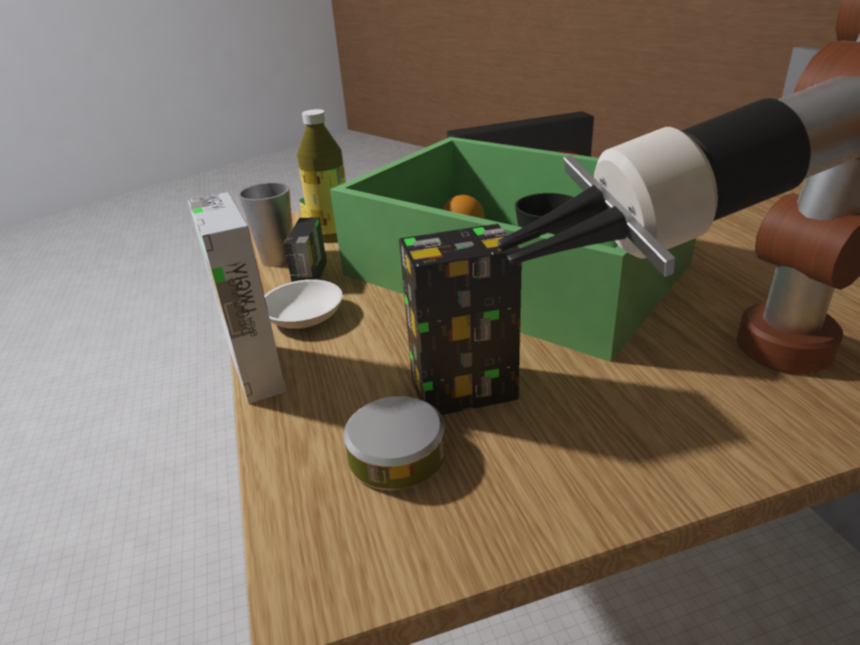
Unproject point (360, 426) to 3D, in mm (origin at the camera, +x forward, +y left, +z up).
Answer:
(514, 58, -87)

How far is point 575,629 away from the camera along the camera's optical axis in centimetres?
119.0

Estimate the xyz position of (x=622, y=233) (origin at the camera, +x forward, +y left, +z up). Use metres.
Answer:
(0.363, -0.114, 0.053)

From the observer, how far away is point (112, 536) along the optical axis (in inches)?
57.11

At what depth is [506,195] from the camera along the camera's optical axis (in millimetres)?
910

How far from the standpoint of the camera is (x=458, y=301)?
512mm

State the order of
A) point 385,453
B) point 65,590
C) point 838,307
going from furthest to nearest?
point 65,590 > point 838,307 > point 385,453

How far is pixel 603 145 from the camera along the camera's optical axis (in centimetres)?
309.5

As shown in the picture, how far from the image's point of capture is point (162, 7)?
11.145 feet

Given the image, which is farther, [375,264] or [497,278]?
[375,264]

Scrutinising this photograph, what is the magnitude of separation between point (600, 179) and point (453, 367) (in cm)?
22.6

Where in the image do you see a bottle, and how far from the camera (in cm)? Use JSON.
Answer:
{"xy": [320, 171], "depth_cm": 86.4}

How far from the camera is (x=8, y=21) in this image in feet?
9.670

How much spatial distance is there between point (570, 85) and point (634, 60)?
14.31 inches

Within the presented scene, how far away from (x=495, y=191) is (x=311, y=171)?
0.891 feet

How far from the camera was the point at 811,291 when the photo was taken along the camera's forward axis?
1.848ft

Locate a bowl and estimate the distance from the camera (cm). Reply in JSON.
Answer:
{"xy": [302, 303], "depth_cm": 76.1}

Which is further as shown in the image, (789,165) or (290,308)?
(290,308)

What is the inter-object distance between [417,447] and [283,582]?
13.8 cm
